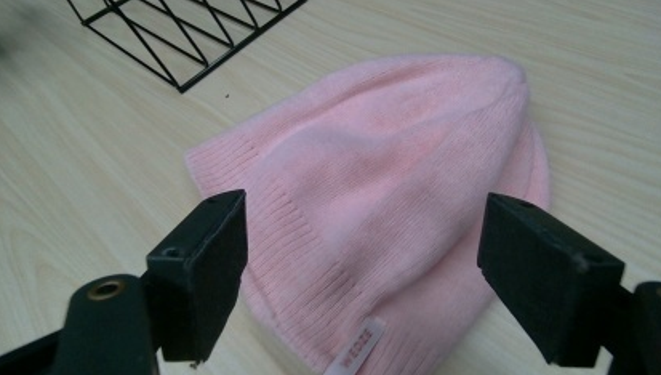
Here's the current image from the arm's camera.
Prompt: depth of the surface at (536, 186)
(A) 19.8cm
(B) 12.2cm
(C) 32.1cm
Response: A

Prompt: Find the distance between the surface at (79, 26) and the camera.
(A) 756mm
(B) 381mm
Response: B

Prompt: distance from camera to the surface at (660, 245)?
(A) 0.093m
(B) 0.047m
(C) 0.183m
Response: C

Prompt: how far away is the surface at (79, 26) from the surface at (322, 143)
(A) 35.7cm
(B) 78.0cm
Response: A

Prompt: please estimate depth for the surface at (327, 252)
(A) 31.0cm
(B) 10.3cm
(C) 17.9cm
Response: C

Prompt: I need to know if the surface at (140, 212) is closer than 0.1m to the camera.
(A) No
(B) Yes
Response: A

